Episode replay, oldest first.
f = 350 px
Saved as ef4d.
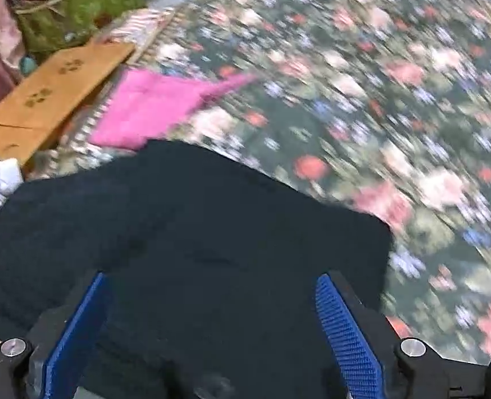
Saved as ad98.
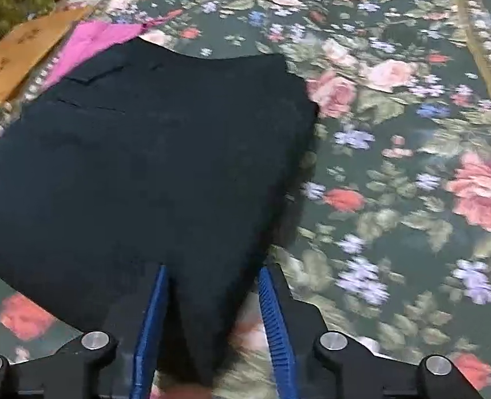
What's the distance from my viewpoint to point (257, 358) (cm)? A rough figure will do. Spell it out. Thirteen centimetres
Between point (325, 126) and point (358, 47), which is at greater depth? Point (358, 47)
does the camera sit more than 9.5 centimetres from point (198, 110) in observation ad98 Yes
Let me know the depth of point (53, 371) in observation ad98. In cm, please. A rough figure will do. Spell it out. Six centimetres
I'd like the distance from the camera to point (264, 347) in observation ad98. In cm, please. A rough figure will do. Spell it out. Fourteen centimetres
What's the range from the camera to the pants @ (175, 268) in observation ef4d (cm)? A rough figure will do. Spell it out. Twenty-four centimetres
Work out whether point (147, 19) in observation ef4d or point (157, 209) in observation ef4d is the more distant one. Point (147, 19) in observation ef4d
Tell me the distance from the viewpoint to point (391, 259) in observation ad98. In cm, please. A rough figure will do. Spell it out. Seventeen centimetres
